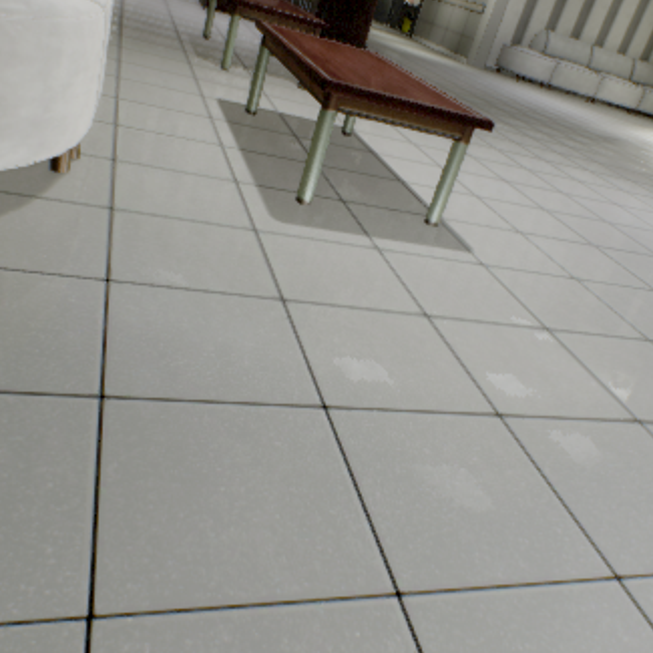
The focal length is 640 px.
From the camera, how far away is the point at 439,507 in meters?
1.37

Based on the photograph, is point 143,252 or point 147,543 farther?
point 143,252

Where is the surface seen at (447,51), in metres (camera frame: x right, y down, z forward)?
(2.75, -6.30, 14.05)

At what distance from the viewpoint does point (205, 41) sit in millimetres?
5911

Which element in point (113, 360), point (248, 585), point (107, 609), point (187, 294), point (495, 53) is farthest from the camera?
point (495, 53)

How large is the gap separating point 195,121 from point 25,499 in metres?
2.69

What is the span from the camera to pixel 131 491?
3.89 ft

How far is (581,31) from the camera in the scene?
13231 millimetres

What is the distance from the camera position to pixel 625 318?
8.63 ft

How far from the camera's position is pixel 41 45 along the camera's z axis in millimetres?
1709

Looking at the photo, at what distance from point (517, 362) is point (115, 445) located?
4.14ft

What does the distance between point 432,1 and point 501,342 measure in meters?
15.2

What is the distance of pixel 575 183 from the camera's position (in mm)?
4889

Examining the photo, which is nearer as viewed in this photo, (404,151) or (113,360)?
(113,360)

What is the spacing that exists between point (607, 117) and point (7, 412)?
12.3 m

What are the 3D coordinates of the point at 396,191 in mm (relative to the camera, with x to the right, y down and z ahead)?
(372, -719, 3305)

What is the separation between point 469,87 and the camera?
29.8 feet

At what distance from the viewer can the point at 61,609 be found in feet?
3.19

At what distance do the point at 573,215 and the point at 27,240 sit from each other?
322 cm

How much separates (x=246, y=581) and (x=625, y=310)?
2205 mm

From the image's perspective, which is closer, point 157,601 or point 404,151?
point 157,601

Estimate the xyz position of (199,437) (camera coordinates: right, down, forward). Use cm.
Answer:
(-26, 22, 135)

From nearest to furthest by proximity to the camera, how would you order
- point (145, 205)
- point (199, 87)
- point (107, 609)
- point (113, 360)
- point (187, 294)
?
point (107, 609), point (113, 360), point (187, 294), point (145, 205), point (199, 87)
